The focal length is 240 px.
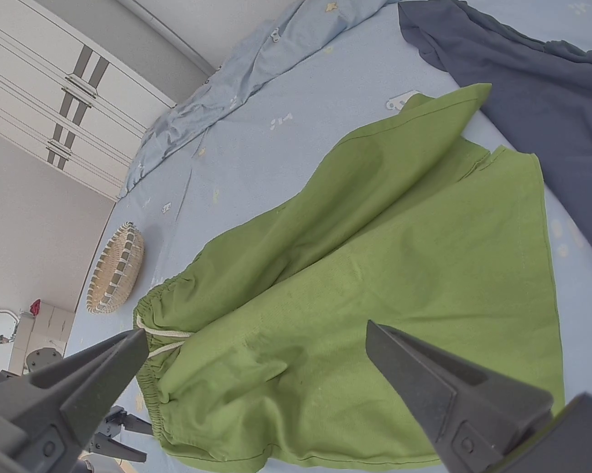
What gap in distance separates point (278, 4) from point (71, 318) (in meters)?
3.74

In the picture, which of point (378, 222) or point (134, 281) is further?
point (134, 281)

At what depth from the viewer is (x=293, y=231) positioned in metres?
0.23

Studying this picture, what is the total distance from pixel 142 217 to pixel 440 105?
32.91 inches

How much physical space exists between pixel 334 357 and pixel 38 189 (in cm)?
351.0

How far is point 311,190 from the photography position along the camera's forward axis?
237mm

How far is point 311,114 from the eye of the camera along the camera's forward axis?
15.25 inches

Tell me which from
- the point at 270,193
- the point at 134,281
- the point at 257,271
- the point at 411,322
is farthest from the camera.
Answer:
the point at 134,281

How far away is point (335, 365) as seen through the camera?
7.99 inches

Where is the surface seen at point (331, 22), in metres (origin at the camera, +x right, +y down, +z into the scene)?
(0.108, -0.496, 0.432)

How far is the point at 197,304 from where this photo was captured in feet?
0.77

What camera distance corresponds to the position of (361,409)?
0.18 m

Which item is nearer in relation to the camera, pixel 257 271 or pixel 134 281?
pixel 257 271

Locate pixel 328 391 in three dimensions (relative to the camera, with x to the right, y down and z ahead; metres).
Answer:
(0.034, 0.139, 0.196)

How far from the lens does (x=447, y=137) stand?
8.06 inches

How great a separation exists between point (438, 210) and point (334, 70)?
15.31 inches

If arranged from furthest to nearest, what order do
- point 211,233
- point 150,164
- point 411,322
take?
point 150,164, point 211,233, point 411,322

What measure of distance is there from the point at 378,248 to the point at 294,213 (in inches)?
3.59

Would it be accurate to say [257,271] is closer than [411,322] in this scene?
No

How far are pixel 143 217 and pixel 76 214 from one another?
2.83m

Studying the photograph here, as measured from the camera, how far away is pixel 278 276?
24.1 centimetres

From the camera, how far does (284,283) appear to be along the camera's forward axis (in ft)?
0.65

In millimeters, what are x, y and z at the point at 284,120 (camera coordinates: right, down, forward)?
(-17, -225, 426)
